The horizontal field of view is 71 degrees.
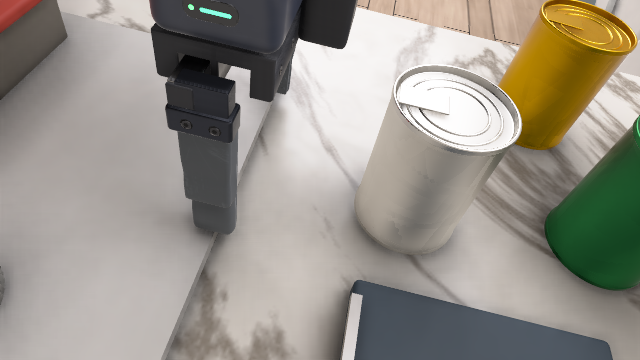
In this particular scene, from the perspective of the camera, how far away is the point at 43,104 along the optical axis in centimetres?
26.9

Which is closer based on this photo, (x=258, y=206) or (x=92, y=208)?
(x=92, y=208)

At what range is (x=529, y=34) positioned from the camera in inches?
11.71

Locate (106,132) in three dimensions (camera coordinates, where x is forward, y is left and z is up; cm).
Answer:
(26.3, 12.6, 2.8)

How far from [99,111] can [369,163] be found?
0.550 feet

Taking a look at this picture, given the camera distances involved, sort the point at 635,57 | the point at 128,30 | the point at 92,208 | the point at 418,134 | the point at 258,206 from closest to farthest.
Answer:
the point at 418,134 < the point at 92,208 < the point at 258,206 < the point at 128,30 < the point at 635,57

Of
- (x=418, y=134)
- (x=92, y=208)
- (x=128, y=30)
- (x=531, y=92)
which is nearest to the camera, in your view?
(x=418, y=134)

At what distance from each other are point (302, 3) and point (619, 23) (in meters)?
0.235

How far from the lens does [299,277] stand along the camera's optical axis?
0.232 metres

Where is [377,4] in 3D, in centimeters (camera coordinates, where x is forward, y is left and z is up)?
(226.1, -29.1, 88.8)

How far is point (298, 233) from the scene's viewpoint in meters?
0.249

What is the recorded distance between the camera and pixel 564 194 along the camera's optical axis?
30.2 centimetres

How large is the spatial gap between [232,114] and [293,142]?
0.422ft

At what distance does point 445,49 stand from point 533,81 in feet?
0.388

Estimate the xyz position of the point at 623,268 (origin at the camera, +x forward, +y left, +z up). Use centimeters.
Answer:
(24.1, -16.4, -4.8)

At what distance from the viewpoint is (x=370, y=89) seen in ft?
1.128

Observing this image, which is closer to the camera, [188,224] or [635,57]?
[188,224]

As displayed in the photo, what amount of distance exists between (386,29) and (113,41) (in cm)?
22.8

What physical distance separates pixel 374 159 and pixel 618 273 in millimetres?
150

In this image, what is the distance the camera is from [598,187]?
236mm

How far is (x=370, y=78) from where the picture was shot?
1.159 ft

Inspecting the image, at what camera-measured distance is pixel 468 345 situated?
20.7 centimetres

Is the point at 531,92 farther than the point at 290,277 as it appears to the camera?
Yes
